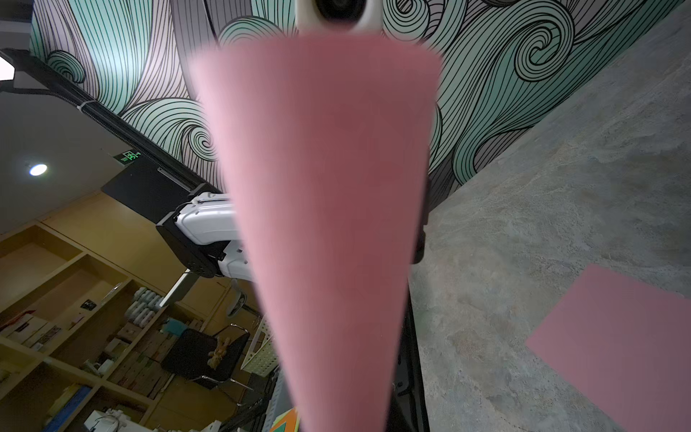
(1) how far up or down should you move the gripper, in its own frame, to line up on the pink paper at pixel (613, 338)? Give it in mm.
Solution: down: 118 millimeters
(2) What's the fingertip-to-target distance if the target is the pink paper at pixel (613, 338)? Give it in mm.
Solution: 295 millimeters
